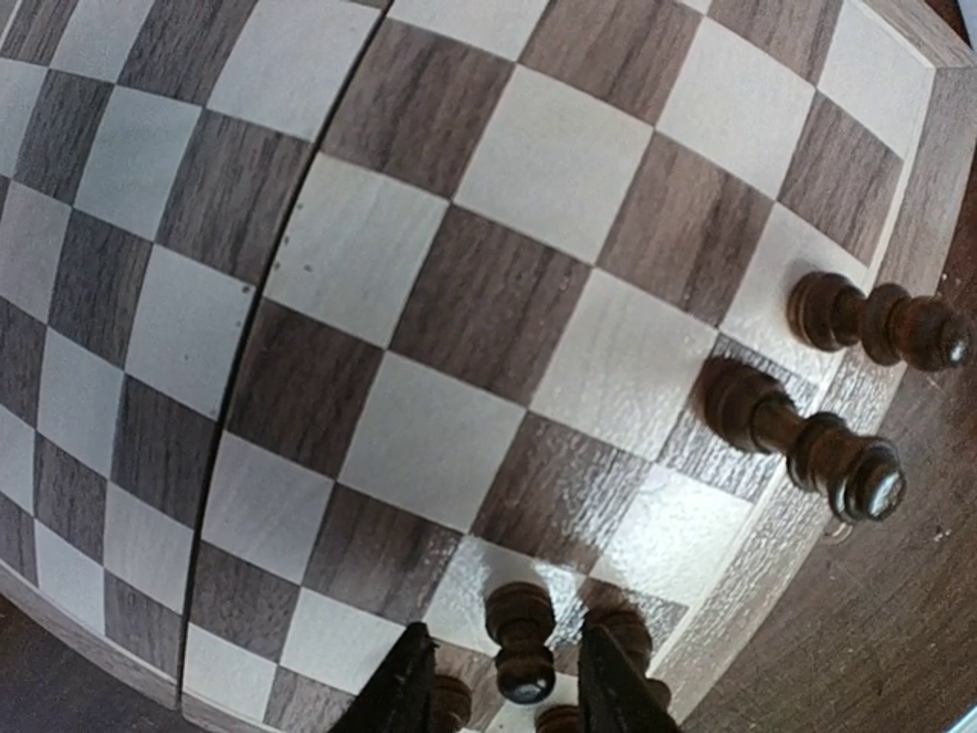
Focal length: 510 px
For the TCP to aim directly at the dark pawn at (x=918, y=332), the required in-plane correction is 6.5 centimeters right and 6.8 centimeters up.
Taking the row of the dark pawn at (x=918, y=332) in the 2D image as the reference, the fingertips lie below it.
